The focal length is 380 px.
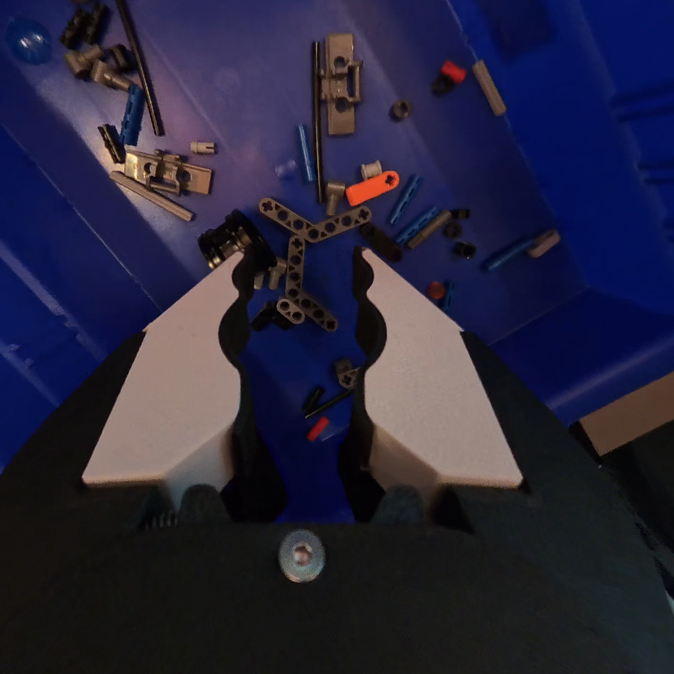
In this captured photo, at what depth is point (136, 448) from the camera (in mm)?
66

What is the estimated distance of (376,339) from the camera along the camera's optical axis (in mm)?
100

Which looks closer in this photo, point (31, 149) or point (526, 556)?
point (526, 556)

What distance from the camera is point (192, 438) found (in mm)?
68

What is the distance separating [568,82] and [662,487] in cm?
34.0

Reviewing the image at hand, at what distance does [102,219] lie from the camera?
16.3 cm

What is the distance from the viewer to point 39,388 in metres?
0.112

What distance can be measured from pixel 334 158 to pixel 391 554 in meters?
0.155

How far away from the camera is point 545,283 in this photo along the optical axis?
19.6 centimetres

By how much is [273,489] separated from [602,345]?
15.4 cm

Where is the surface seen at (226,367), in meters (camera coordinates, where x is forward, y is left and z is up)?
(0.082, 0.025, -0.006)

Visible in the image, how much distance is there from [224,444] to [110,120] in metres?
0.158

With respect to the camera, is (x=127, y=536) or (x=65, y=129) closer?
(x=127, y=536)

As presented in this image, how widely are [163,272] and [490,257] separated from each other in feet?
0.524

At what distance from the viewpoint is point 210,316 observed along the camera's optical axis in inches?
3.76

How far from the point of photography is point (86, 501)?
5.9 cm

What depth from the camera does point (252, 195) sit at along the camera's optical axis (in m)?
0.166

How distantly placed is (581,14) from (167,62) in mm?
148

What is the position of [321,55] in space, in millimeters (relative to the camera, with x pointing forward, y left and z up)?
(146, 7, 119)

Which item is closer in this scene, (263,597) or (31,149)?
(263,597)

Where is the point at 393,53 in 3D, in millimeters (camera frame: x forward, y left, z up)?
(148, -23, 119)
